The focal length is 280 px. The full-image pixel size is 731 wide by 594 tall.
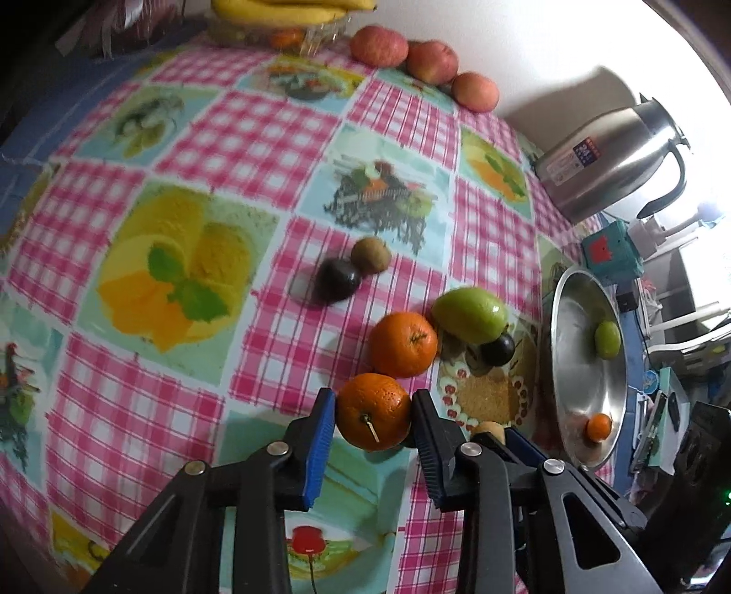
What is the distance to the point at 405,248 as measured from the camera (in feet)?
0.653

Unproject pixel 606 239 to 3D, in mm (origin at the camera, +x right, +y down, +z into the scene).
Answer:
(342, -119, 287)

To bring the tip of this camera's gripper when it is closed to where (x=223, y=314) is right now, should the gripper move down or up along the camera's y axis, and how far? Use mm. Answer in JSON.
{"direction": "up", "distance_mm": 39}

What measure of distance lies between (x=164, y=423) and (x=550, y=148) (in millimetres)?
638

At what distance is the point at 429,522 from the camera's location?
151 millimetres

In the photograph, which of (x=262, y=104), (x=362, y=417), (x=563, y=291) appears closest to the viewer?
(x=362, y=417)

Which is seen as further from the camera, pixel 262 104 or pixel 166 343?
pixel 262 104

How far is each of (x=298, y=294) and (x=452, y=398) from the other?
12.4cm

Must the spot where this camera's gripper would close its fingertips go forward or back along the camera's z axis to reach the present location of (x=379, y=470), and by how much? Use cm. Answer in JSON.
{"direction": "forward", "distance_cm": 2.3}

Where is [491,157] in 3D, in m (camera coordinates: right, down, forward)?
(0.151, -0.204, 0.282)

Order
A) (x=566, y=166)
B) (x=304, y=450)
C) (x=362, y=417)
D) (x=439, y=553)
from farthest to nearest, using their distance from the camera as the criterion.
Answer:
(x=566, y=166) > (x=439, y=553) > (x=362, y=417) > (x=304, y=450)

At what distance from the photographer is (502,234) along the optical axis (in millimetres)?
248

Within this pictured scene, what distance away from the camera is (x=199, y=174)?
0.500ft

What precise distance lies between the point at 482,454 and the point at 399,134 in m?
0.273

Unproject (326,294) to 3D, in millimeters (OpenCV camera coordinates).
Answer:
(-25, -16, 160)

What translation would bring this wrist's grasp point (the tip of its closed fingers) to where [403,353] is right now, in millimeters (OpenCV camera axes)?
(17, -18, 15)

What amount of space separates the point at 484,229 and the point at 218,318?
231 millimetres

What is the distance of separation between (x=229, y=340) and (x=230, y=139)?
0.524 feet

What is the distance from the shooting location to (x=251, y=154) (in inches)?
6.73

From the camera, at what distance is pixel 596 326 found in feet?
0.948

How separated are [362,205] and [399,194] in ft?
0.123

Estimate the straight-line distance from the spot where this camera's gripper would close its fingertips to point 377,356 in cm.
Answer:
2.6

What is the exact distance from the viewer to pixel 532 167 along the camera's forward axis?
33.5 centimetres

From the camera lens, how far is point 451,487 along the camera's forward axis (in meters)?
0.065

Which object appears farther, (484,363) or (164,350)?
(484,363)

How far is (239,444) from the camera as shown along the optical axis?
12.9cm
